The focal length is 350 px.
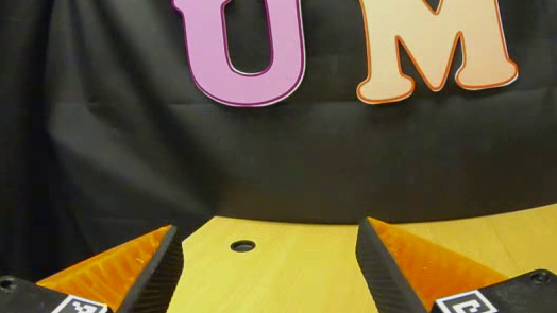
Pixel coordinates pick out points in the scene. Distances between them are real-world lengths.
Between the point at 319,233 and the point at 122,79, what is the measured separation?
1.972 feet

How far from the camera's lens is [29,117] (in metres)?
0.671

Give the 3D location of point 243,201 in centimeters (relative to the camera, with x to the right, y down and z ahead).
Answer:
(-7.9, 12.1, 79.3)

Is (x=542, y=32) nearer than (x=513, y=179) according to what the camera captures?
Yes

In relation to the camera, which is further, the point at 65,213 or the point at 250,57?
the point at 65,213

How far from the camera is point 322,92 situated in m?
0.660

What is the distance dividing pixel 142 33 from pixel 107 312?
2.491 ft

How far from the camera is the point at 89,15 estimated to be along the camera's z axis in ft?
2.241

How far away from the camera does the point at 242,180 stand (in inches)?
30.11

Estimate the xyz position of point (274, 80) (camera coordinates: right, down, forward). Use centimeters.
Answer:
(-0.7, -17.4, 66.6)

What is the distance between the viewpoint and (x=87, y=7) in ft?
2.225

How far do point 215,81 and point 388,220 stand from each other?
52.3 cm

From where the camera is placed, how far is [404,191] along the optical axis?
2.334ft

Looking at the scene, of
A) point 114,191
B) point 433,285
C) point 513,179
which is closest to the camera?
point 433,285

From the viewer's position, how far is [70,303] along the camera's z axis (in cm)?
7.7

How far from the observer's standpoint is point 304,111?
0.681 m

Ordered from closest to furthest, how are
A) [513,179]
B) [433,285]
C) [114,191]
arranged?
1. [433,285]
2. [513,179]
3. [114,191]

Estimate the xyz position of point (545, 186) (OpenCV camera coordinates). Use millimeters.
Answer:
(617, 126, 619)

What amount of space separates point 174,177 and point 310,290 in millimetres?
441

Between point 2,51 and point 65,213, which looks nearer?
point 2,51

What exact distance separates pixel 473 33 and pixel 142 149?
2.578ft

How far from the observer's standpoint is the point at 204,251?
666mm

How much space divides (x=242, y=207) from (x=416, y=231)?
15.59 inches
